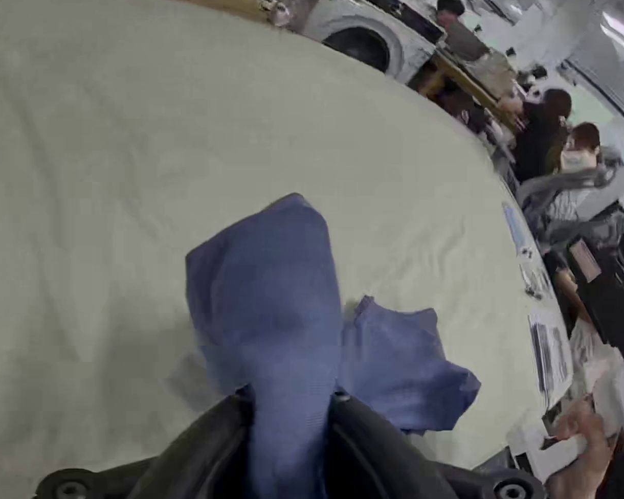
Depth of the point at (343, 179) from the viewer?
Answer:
0.439 metres
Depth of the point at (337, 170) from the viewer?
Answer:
0.442 metres
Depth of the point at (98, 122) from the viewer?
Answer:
0.267 metres
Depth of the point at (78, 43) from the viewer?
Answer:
0.300 metres
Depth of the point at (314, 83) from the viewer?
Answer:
0.572 metres
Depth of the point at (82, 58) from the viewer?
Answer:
0.292 metres
